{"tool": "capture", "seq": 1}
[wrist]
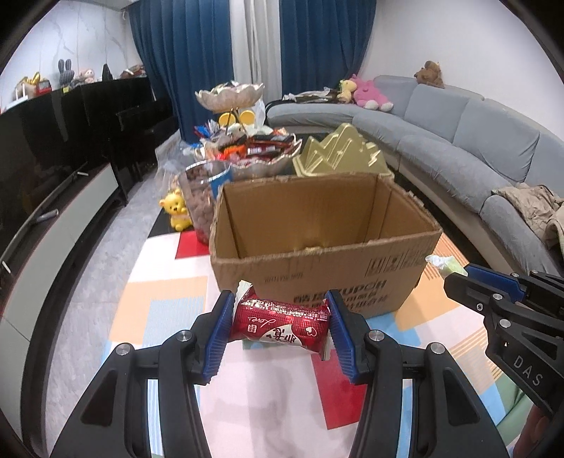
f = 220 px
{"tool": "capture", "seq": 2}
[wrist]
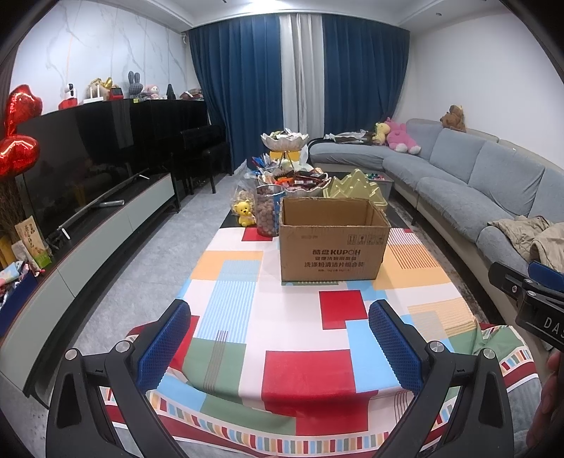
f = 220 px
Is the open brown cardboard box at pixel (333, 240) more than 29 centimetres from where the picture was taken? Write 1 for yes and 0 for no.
1
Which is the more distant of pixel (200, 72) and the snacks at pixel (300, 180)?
pixel (200, 72)
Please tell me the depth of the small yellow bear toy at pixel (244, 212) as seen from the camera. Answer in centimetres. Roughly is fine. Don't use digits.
seventy-one centimetres
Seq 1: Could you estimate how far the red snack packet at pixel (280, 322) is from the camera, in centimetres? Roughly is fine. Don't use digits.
ten centimetres
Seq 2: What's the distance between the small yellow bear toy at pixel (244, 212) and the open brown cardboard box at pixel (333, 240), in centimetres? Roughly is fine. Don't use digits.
thirty-seven centimetres
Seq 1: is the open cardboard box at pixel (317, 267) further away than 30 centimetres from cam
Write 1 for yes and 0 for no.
0
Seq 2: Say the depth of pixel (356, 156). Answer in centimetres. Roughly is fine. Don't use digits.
one hundred ninety-three centimetres
